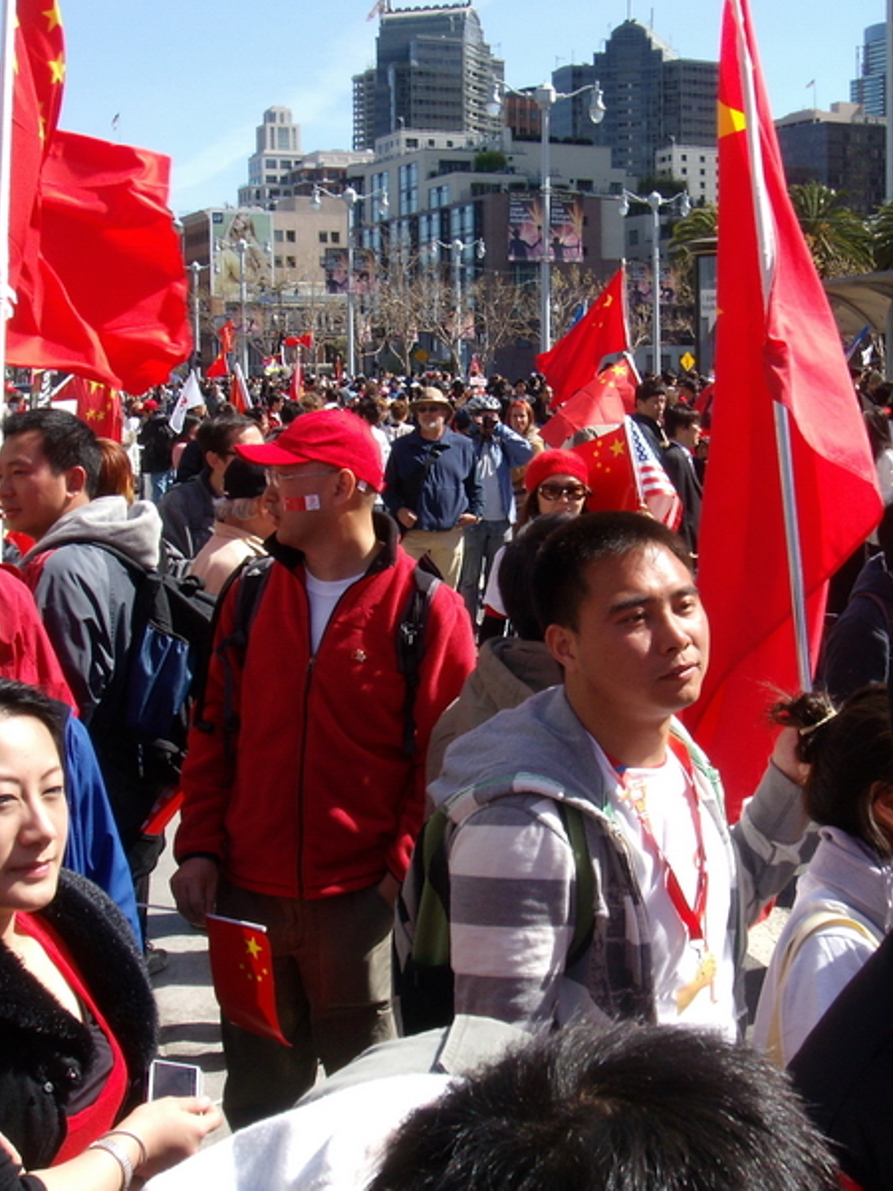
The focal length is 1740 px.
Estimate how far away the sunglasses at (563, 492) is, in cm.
525.0
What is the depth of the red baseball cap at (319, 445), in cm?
312.0
